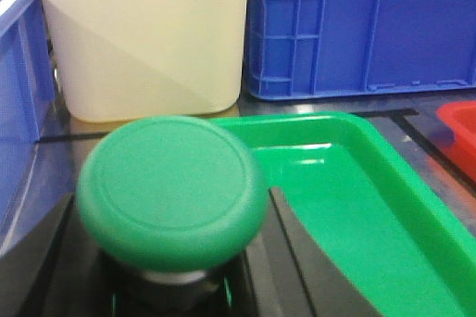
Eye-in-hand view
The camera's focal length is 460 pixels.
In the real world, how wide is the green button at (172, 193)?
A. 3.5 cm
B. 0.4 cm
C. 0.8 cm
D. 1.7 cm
A
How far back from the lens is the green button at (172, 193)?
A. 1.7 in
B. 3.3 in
B
